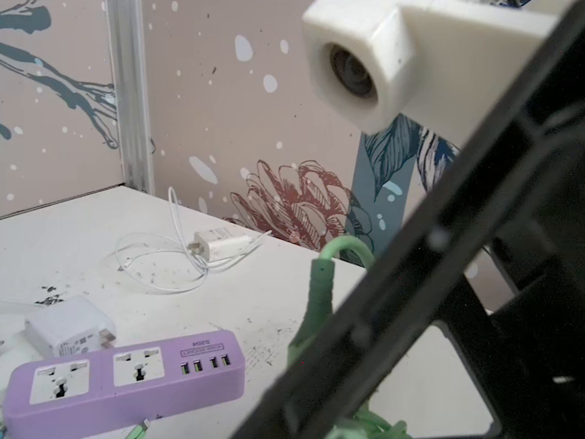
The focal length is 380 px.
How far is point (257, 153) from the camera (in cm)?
61.8
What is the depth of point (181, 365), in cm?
28.9
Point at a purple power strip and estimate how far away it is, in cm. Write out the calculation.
Location: (121, 394)
Edge pixels: (114, 348), (133, 425)
Apparent size = sqrt((133 - 114)**2 + (425 - 348)**2) = 79 px
Real size ~ 5.6 cm
Depth = focal length * real size / apparent size = 380 * 5.6 / 79 = 26.9 cm
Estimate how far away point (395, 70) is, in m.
0.10
